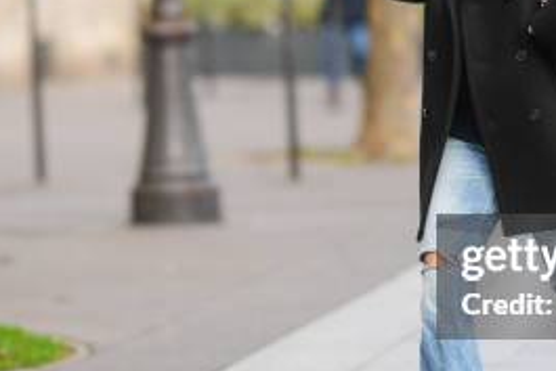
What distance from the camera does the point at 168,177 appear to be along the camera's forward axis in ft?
47.0

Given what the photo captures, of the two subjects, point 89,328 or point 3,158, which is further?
point 3,158

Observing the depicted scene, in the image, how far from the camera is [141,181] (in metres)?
14.4

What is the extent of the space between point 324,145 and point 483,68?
13.9 metres

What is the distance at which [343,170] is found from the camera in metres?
17.9

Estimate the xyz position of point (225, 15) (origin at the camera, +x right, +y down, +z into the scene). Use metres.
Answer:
(-0.65, -2.12, 33.48)

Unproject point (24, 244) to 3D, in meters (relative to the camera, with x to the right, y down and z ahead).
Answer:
(-1.28, 0.30, 13.65)

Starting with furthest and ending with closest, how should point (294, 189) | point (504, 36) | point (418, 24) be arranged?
1. point (418, 24)
2. point (294, 189)
3. point (504, 36)

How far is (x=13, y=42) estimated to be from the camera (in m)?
29.2

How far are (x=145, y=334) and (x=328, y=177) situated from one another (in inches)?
284

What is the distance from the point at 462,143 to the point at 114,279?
5557 mm

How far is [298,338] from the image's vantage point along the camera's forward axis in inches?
394

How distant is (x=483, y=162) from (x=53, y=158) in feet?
43.0

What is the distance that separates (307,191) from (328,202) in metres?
0.78

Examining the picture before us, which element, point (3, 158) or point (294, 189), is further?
point (3, 158)

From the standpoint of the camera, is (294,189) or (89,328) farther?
(294,189)

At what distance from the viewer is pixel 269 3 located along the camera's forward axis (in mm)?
33156

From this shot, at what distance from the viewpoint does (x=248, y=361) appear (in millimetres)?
9454

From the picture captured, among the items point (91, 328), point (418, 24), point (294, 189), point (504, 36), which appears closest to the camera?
point (504, 36)

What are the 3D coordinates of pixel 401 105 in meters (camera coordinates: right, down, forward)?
(0.85, -0.55, 18.50)

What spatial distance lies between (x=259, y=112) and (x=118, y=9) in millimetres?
7464

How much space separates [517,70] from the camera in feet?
21.6

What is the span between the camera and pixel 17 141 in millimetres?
21502
